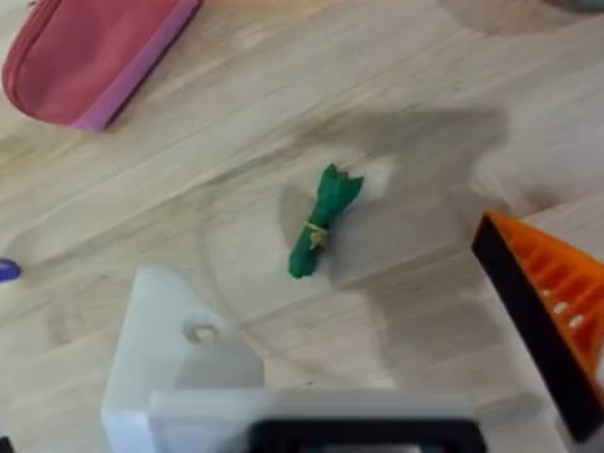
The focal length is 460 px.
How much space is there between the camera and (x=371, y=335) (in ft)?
1.35

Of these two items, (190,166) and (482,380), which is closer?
(482,380)

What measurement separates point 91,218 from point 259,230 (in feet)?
0.61

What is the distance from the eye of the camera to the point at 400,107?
0.41m

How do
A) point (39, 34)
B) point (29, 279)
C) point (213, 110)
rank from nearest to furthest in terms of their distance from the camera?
point (39, 34), point (213, 110), point (29, 279)

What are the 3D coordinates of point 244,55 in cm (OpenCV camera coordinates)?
(-5.6, -16.4, 44.0)

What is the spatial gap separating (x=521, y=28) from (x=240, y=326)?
352 millimetres

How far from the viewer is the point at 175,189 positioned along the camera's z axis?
448 mm

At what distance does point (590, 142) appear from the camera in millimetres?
385

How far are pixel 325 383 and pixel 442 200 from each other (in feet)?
0.63

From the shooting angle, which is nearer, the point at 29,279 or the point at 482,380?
the point at 482,380

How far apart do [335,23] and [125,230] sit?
0.939 ft

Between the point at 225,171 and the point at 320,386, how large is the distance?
0.718 feet

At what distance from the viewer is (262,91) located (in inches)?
17.14

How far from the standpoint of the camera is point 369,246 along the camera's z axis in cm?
41.3

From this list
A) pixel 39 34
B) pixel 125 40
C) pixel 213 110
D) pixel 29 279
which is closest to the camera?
pixel 39 34

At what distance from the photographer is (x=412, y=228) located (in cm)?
40.7

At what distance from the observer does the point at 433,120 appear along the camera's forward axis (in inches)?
16.00

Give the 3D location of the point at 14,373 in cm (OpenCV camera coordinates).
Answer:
(-31.8, 16.3, 47.9)

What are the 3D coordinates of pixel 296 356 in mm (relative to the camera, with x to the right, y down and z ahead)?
(-6, 120, 422)

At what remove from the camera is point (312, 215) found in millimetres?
408

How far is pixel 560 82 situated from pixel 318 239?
0.23 m

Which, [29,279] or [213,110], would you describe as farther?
[29,279]
